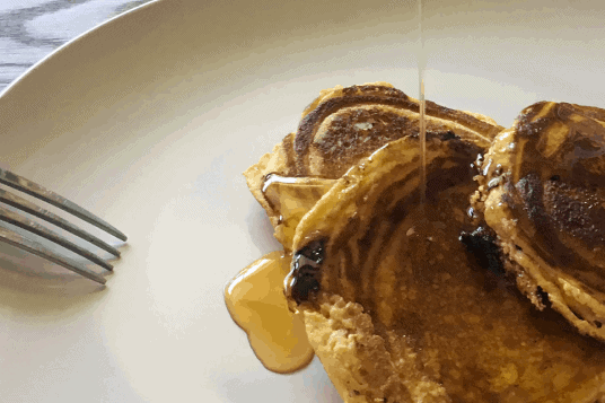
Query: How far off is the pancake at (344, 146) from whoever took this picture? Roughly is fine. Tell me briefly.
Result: The pancake at (344, 146) has a depth from the camera of 34 cm.
